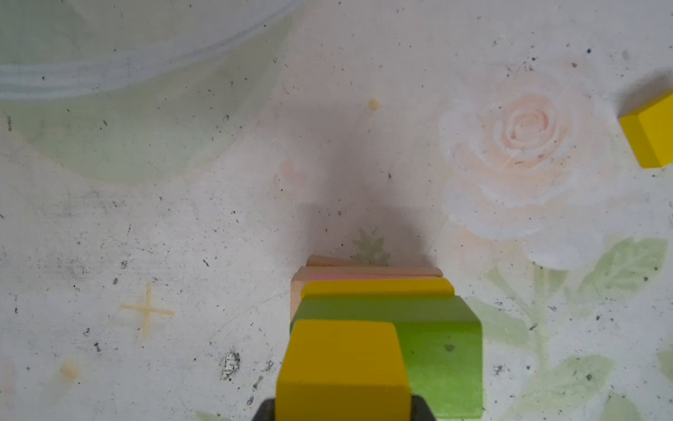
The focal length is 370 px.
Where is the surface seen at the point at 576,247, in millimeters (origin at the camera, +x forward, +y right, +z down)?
(211, 137, 19)

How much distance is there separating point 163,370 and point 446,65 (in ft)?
0.79

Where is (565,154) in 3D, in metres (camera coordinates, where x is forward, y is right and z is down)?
(0.207, 0.129, -0.030)

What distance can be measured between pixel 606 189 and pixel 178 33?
0.26 meters

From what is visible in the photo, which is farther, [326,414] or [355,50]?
[355,50]

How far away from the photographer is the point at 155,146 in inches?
8.76

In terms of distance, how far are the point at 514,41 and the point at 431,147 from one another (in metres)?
0.07

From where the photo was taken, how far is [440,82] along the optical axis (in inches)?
8.20

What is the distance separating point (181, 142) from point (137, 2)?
0.256 feet

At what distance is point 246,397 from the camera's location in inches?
9.13

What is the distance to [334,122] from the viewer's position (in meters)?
0.21

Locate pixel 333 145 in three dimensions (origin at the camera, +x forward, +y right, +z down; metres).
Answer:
(0.215, -0.002, -0.035)

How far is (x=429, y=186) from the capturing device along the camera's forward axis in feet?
0.70

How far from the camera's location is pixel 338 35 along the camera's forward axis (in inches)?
8.27

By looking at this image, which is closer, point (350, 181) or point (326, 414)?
point (326, 414)

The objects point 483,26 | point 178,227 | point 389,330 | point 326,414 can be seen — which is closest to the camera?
point 326,414

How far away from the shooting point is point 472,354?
0.11 metres

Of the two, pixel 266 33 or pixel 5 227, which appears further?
pixel 5 227

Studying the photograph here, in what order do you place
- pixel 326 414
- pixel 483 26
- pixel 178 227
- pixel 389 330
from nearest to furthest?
pixel 326 414 < pixel 389 330 < pixel 483 26 < pixel 178 227

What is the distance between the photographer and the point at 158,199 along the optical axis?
0.738 ft

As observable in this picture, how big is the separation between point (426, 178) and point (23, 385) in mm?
279

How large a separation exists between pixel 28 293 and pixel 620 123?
0.36 meters

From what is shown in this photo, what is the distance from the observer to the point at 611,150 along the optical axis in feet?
0.67
